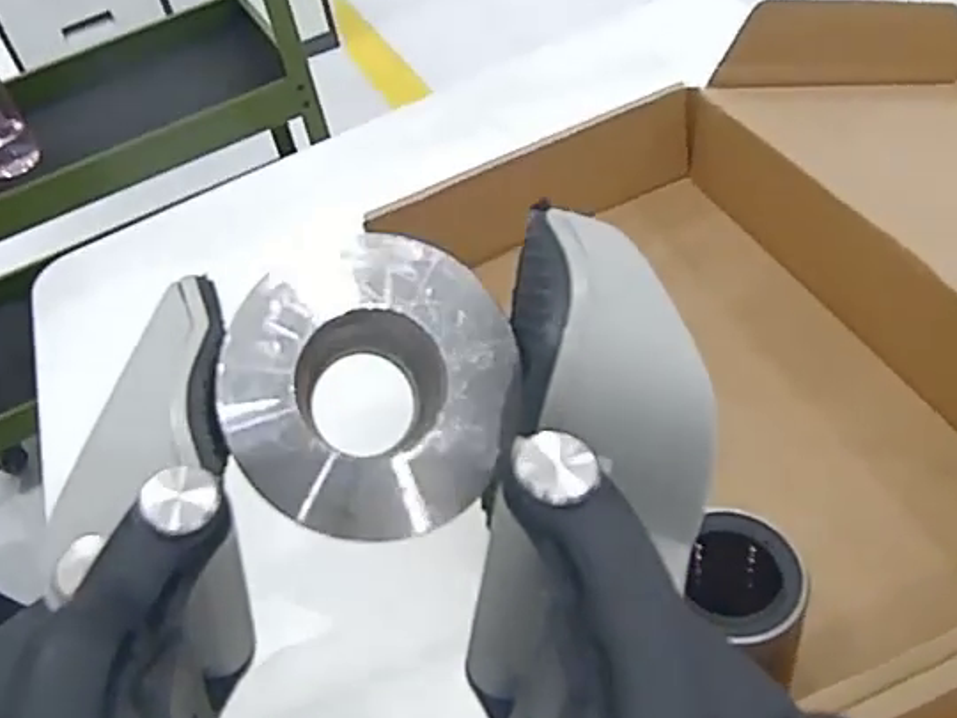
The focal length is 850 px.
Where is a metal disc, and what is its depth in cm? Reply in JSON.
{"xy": [390, 295], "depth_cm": 11.4}
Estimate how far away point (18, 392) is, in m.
1.313
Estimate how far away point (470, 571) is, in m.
0.394
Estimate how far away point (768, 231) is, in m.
0.468
